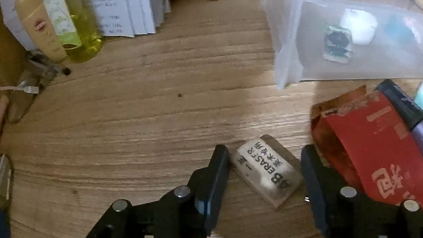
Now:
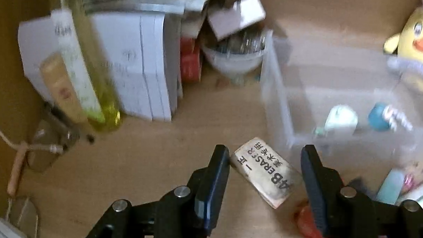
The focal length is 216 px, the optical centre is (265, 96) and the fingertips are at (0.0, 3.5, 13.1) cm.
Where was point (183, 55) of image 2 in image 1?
out of view
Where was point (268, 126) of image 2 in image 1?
[271, 30]
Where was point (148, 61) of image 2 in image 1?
out of view
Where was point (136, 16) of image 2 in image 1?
out of view
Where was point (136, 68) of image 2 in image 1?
out of view
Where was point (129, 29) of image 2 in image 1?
out of view
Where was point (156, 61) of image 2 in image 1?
out of view
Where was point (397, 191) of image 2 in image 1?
out of view
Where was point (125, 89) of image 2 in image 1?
[103, 5]
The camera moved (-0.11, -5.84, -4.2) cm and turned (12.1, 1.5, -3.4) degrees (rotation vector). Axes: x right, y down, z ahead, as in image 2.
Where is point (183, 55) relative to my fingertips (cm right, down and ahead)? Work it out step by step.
Match in image 1: out of view, so can't triangulate
Depth ≈ 25.7 cm
Right of the camera ≈ -10.5 cm
Down from the camera ≈ -5.2 cm
Offset = (right, down, depth) - fingertips = (-10.5, -5.2, 25.7) - (0.0, 3.5, 13.1) = (-10.5, -8.7, 12.6) cm
Between the fingers? no
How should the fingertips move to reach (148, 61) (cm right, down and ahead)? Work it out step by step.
Match in image 1: out of view, so can't triangulate
Depth ≈ 18.9 cm
Right of the camera ≈ -11.5 cm
Down from the camera ≈ -3.5 cm
Offset = (right, down, depth) - fingertips = (-11.5, -3.5, 18.9) - (0.0, 3.5, 13.1) = (-11.5, -7.0, 5.8) cm
Between the fingers? no
